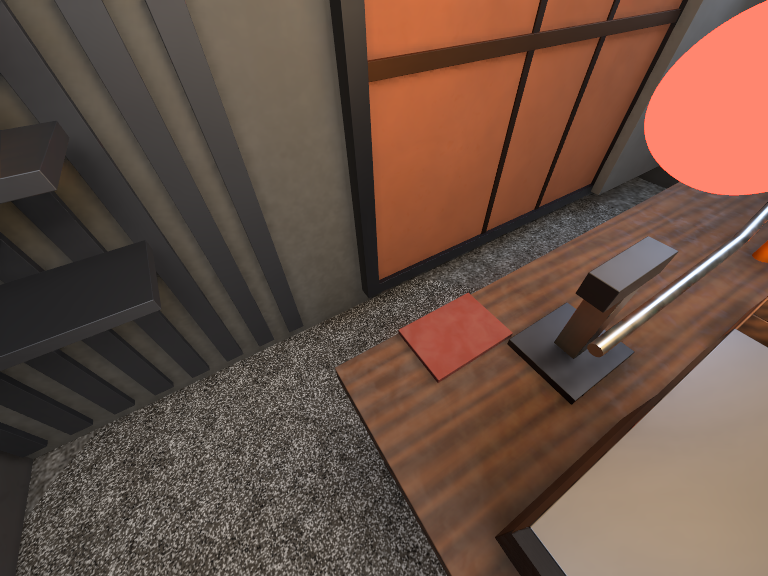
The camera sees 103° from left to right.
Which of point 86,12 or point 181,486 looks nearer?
point 86,12

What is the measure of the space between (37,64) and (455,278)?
6.709ft

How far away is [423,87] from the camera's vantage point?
4.042 ft

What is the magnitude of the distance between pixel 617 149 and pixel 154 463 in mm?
3477

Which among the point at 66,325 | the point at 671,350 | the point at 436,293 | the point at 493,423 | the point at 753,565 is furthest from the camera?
the point at 436,293

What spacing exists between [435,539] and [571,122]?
2236 mm

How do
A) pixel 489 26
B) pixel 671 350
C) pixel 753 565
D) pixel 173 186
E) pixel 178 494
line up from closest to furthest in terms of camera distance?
pixel 753 565 → pixel 671 350 → pixel 173 186 → pixel 489 26 → pixel 178 494

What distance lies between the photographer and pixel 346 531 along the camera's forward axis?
1.245 m

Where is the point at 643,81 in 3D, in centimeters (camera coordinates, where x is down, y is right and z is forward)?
(-135.6, 170.4, 201.9)

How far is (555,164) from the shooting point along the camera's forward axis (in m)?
2.073

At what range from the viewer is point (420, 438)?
68.2 centimetres

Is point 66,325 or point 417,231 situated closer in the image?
point 66,325

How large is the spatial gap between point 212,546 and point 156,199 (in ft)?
4.429

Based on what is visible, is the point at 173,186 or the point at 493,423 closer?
the point at 493,423

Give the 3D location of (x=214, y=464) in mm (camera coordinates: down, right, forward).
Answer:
(817, -785, 1424)

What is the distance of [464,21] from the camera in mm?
1155

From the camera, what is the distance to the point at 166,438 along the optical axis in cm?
150.8

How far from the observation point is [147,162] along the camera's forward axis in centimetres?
99.3

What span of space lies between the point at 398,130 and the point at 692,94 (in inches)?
41.94

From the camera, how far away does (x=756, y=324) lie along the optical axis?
808 mm

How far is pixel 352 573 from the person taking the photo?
45.65 inches

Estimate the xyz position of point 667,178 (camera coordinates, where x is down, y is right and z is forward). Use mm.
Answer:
(-1039, 2690, 2918)

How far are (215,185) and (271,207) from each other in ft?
0.743
